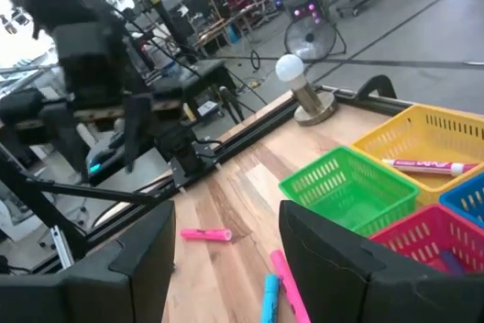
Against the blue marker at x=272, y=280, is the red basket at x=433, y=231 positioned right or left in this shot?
Right

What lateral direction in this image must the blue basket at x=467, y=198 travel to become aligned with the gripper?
Left

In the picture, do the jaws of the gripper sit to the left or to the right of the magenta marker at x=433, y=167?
Left

